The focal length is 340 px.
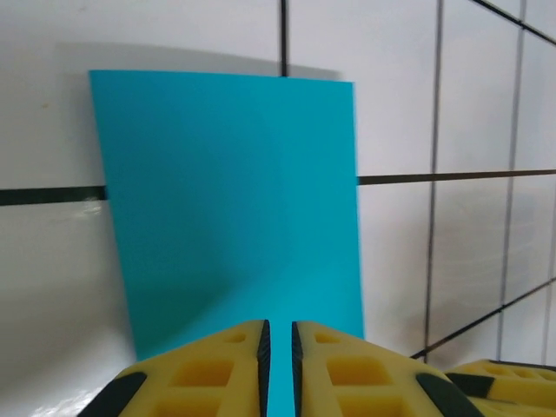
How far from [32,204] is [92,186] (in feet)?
0.047

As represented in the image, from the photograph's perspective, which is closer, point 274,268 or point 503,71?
point 274,268

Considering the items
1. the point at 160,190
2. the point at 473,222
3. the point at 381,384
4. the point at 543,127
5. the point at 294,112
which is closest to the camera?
the point at 381,384

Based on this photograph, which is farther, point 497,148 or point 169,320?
point 497,148

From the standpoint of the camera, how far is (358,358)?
0.070m

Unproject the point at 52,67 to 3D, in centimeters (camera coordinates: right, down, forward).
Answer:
(-5.6, -3.6, 8.5)

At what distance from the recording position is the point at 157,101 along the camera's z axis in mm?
96

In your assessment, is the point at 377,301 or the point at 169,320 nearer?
the point at 169,320

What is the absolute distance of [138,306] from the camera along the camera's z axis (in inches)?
3.88

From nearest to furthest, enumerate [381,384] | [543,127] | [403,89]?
[381,384]
[403,89]
[543,127]

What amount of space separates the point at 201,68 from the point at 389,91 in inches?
3.64

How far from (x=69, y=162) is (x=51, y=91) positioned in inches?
0.70

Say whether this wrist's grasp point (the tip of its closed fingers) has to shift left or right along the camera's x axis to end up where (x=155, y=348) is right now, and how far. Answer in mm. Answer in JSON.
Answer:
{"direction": "left", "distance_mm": 38}

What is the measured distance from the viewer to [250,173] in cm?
11.4

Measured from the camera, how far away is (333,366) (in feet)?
0.225

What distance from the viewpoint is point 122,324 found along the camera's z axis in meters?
0.100

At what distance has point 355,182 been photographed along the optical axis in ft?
0.461

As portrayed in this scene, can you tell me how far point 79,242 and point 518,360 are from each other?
0.340 m

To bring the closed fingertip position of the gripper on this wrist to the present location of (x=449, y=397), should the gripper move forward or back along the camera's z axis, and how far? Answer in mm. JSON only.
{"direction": "back", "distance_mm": 37}

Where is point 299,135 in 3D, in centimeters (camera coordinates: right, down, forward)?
(0.8, -2.7, 12.3)

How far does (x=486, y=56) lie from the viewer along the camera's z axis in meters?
0.208

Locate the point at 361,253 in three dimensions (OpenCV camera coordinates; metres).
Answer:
(0.039, 0.020, 0.158)

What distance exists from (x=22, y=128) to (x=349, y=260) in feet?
0.390

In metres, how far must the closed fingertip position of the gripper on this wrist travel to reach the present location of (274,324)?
0.035

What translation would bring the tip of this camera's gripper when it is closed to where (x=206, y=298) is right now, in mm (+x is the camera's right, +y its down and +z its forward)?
(-24, -6, 16)

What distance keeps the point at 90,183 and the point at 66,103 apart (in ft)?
0.069

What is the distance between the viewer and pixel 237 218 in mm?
113
